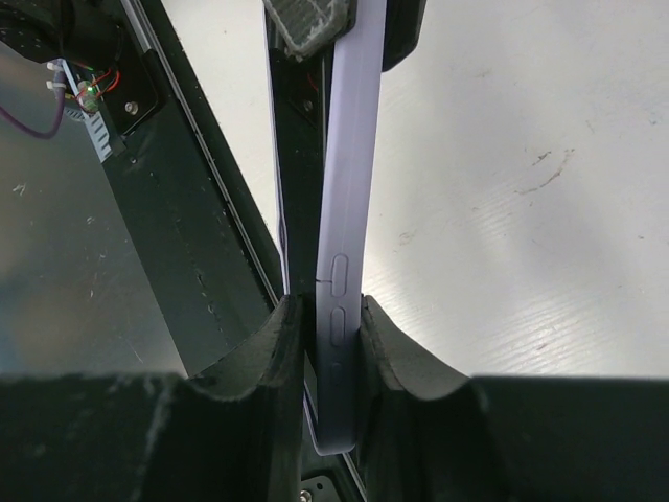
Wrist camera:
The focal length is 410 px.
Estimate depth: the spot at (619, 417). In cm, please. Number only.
3.1

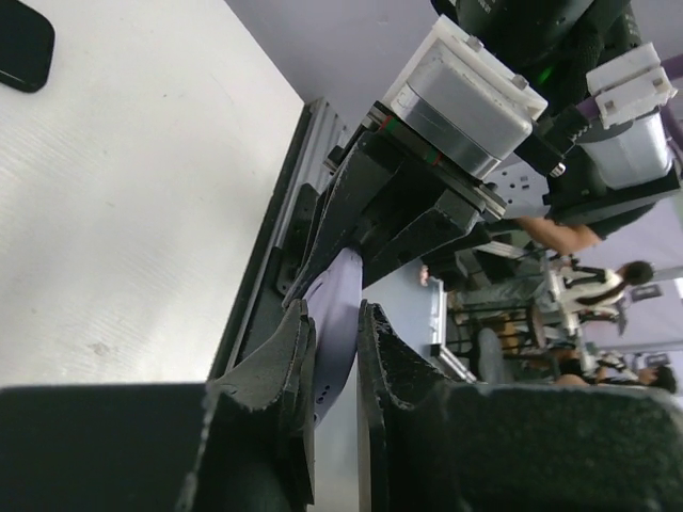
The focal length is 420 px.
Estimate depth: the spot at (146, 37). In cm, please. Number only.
45.9

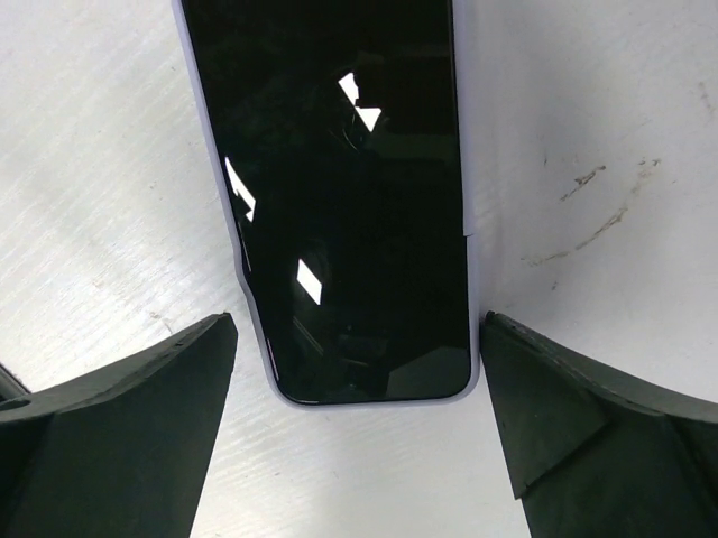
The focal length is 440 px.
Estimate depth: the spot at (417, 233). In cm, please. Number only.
13.3

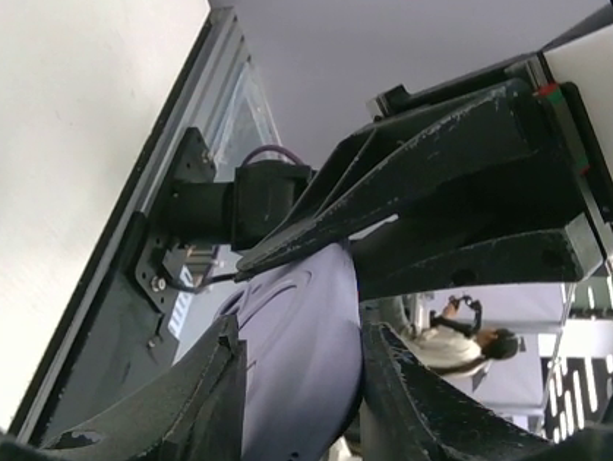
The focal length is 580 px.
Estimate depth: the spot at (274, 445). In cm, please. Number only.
12.6

